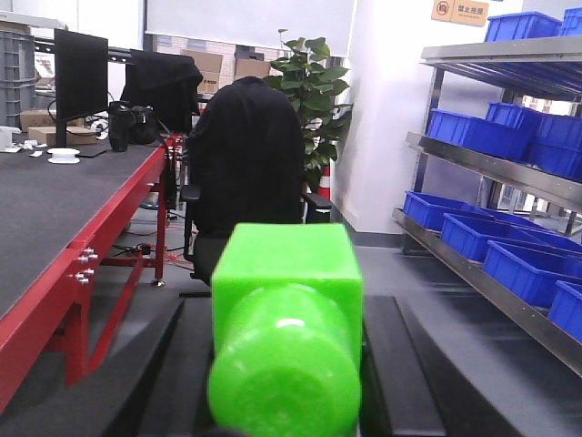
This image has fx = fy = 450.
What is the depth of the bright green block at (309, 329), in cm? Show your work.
Actual size: about 2.9 cm
Opposite edges: (215, 328), (361, 331)
Size in pixels = sqrt((361 - 215)^2 + (331 - 328)^2) = 146 px
Distance = focal length * actual size / size in pixels = 450 * 2.9 / 146 = 8.9 cm
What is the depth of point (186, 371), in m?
0.089
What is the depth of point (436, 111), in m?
2.535
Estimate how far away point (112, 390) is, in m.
0.075
